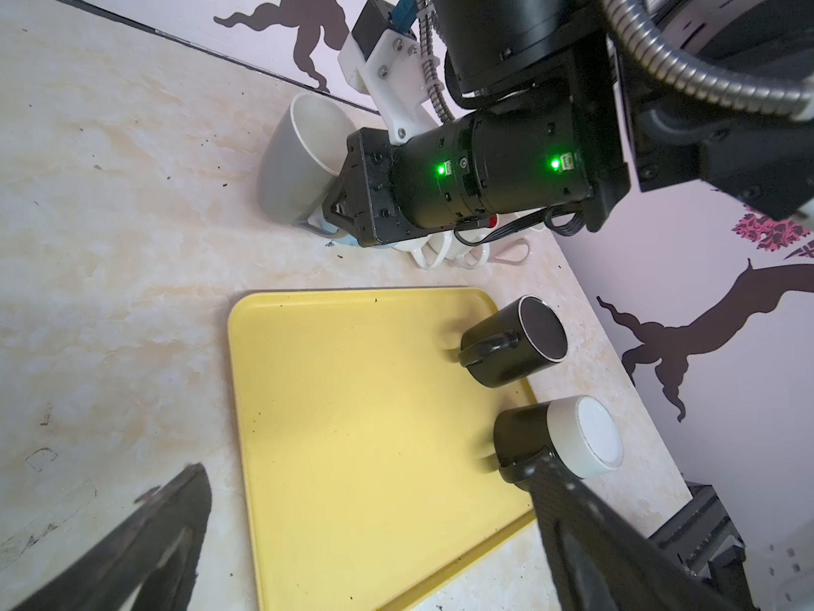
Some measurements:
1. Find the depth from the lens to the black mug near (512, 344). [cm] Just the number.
37.5
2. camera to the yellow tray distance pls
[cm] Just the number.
30.8
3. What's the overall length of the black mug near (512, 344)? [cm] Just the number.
11.9
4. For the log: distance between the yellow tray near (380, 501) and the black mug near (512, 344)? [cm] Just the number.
20.4
